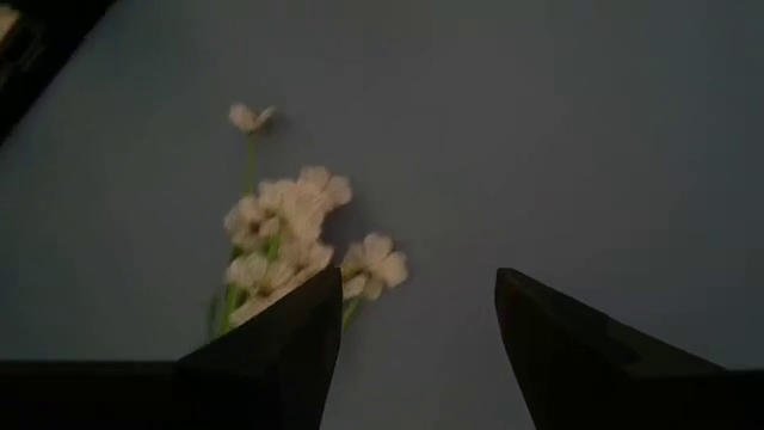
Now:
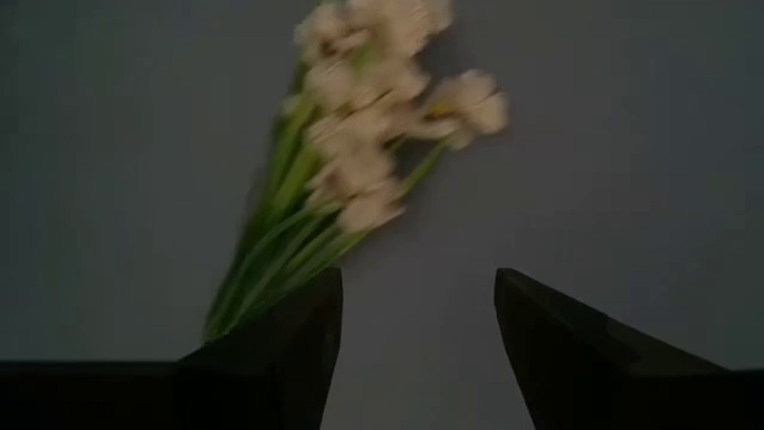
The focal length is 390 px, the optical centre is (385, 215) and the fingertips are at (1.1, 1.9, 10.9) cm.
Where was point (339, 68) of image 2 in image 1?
[257, 255]
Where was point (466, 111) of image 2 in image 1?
[373, 268]
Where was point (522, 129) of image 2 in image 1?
[424, 275]
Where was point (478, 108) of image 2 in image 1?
[382, 264]
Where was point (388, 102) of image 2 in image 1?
[301, 277]
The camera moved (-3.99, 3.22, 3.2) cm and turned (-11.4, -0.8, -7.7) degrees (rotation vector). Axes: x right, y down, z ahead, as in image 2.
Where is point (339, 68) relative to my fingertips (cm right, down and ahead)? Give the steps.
Match in image 1: (257, 255)
Lens distortion: small
With the camera's turn undone = (257, 255) rotated by (11.4, 0.8, 7.7) degrees = (264, 160)
Disparity in y = 160 - 68 = 92 px
Pixels from centre = 160 - 215 = -55 px
Depth = (focal length * move down - pixels from centre * move ahead) / disparity = (390 * 3.22 - (-55) * 3.2) / 92 = (1255.8 - (-176)) / 92 = 1431.8 / 92 = 15.6 cm
Right of the camera = (x - centre x) * depth / focal length = (339 - 385) * 15.6 / 390 = -1.8 cm
Down from the camera = (y - centre y) * depth / focal length = (68 - 215) * 15.6 / 390 = -5.9 cm
Offset = (right, down, depth) - fingertips = (-1.8, -5.9, 15.6) - (1.1, 1.9, 10.9) = (-2.9, -7.8, 4.7) cm
Would the fingertips close on that exact spot? no
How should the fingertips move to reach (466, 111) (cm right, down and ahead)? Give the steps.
Match in image 1: (373, 268)
Lens distortion: small
With the camera's turn undone = (373, 268) rotated by (11.4, 0.8, 7.7) degrees = (377, 189)
Disparity in x = 377 - 466 = -89 px
Pixels from centre = 377 - 385 = -8 px
Depth = (focal length * move right - pixels from centre * move ahead) / disparity = (390 * (-3.99) - (-8) * 3.2) / (-89) = (-1556.1 - (-25.6)) / (-89) = -1530.5 / (-89) = 17.2 cm
Right of the camera = (x - centre x) * depth / focal length = (466 - 385) * 17.2 / 390 = 3.6 cm
Down from the camera = (y - centre y) * depth / focal length = (111 - 215) * 17.2 / 390 = -4.6 cm
Offset = (right, down, depth) - fingertips = (3.6, -4.6, 17.2) - (1.1, 1.9, 10.9) = (2.5, -6.5, 6.3) cm
Would the fingertips close on that exact spot? no
